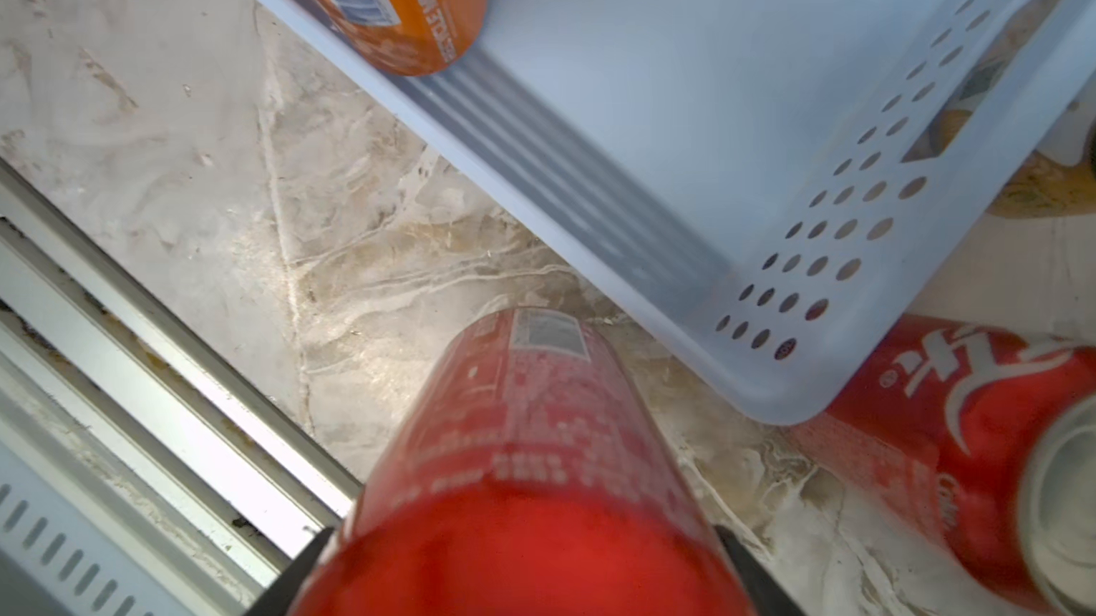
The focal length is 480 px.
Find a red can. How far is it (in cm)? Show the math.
Pixel: (1034, 448)
Endpoints: (984, 584), (1071, 341)
Size in the image = √((1071 - 984)² + (584 - 341)²) = 258 px
True size ≈ 6.0 cm
Distance from the camera = focal length × true size / size in the image = 480 × 6.0 / 258 = 11.2 cm
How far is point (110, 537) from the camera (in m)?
0.228
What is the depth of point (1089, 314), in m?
0.213
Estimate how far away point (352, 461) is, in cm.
22.6
